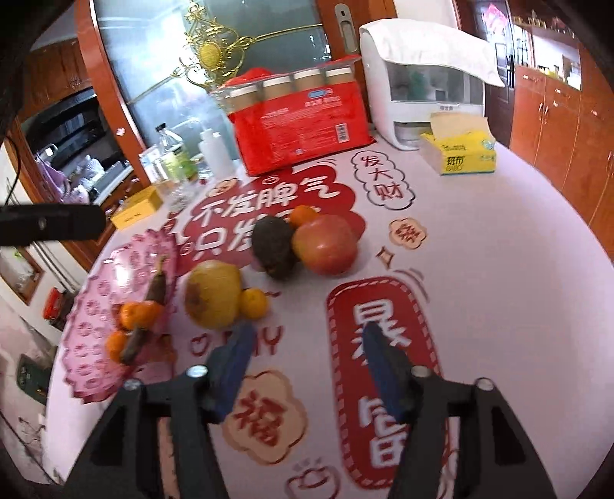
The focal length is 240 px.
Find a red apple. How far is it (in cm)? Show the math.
Position in the image: (325, 243)
Endpoints: (313, 220), (340, 273)
Size in the image = √((340 − 313)² + (273 − 220)²) = 59 px
Real size ≈ 6.0 cm
Distance = focal length × real size / size in the image = 240 × 6.0 / 59 = 24.4 cm
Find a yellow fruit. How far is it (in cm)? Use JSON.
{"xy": [214, 283], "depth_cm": 20.8}
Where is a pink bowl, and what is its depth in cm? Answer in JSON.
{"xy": [122, 279], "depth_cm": 31.2}
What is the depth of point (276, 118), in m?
0.391
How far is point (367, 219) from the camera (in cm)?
31.5
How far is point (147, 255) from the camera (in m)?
0.314
